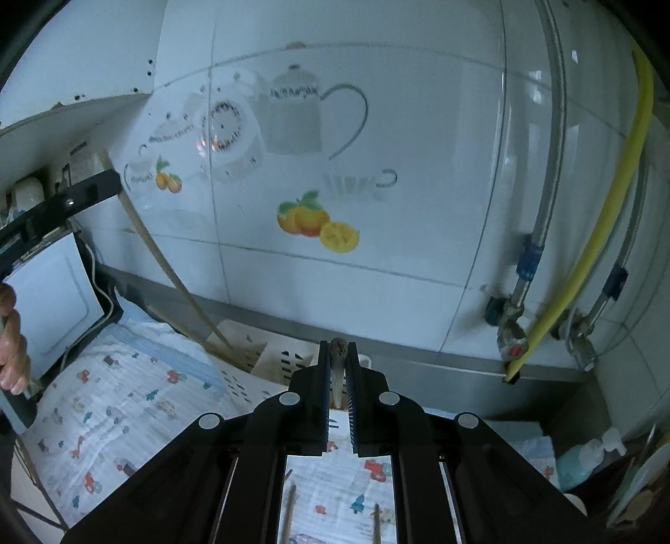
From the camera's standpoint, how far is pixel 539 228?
0.180 meters

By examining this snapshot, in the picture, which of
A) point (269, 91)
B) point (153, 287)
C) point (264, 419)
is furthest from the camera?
point (153, 287)

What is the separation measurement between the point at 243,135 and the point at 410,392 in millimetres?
416

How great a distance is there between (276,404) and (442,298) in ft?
0.864

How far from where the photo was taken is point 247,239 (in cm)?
32.2

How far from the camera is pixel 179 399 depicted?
347 millimetres

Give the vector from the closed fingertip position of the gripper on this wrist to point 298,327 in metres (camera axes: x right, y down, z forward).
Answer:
(-0.052, 0.025, 0.239)

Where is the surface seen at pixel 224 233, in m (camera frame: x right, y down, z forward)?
(-0.151, -0.071, 0.328)

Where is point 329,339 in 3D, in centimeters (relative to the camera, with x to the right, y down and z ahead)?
(-0.6, 7.6, 35.4)

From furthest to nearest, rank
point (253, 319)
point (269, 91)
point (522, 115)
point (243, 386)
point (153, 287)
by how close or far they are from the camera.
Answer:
point (153, 287)
point (253, 319)
point (243, 386)
point (269, 91)
point (522, 115)

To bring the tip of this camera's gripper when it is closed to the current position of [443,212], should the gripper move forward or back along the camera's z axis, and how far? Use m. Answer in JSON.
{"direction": "forward", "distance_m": 0.110}

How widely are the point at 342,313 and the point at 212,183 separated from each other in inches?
9.72

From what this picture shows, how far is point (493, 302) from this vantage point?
26.6cm

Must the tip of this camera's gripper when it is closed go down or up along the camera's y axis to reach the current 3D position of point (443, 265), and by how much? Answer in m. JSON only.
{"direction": "up", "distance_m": 0.057}

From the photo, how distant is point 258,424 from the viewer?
6.4 cm

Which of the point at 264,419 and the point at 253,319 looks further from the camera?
the point at 253,319

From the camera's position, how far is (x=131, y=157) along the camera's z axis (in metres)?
0.298

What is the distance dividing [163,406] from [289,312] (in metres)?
0.280

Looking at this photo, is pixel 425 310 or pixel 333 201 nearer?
pixel 333 201

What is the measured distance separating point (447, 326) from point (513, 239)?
0.454ft

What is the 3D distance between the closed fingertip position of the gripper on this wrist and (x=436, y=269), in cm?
19.2

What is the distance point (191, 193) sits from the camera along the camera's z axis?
1.006 feet

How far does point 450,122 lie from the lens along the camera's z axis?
191 mm

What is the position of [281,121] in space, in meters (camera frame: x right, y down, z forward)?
(-0.056, -0.174, 0.232)

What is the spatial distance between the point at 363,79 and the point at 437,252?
0.198 metres

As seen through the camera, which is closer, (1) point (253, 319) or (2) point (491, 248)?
(2) point (491, 248)

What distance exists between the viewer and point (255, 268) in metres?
0.345
